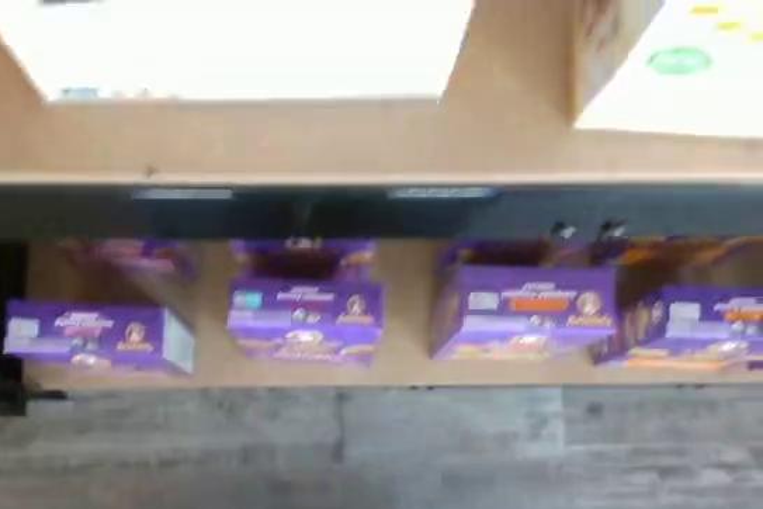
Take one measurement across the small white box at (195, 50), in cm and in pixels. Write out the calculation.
Real span ≈ 14.1 cm
Edge pixels: (10, 50), (458, 50)
Span in pixels = 458 - 10 = 448 px
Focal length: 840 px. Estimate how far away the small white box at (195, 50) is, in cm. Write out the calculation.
Distance from the camera = focal length × real span / span in pixels = 840 × 14.1 / 448 = 26.4 cm
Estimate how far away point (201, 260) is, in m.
0.979
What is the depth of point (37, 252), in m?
0.983
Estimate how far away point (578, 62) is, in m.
0.300
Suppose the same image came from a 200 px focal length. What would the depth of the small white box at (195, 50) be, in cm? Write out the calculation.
Distance from the camera = focal length × real span / span in pixels = 200 × 14.1 / 448 = 6.3 cm
